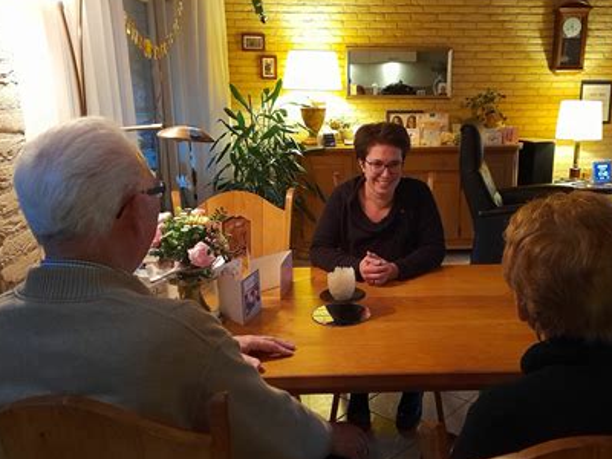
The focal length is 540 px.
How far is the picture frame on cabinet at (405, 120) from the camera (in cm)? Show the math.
Edges: (385, 113), (424, 113)
Actual size ≈ 36.6 cm
Size in the image = 424 − 385 = 39 px
Depth = focal length × actual size ÷ size in the image = 540 × 36.6 ÷ 39 = 506.8 cm
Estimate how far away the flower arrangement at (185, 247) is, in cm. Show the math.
Edges: (150, 251), (229, 251)
Actual size ≈ 20.0 cm
Size in the image = 229 − 150 = 79 px
Depth = focal length × actual size ÷ size in the image = 540 × 20.0 ÷ 79 = 136.7 cm
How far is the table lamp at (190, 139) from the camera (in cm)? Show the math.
Edges: (159, 131), (197, 204)
Actual size ≈ 24.2 cm
Size in the image = √((197 − 159)² + (204 − 131)²) = 82 px
Depth = focal length × actual size ÷ size in the image = 540 × 24.2 ÷ 82 = 159.4 cm
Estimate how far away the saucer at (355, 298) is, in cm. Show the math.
Edges: (319, 295), (365, 294)
Actual size ≈ 14.5 cm
Size in the image = √((365 − 319)² + (295 − 294)²) = 46 px
Depth = focal length × actual size ÷ size in the image = 540 × 14.5 ÷ 46 = 170.2 cm
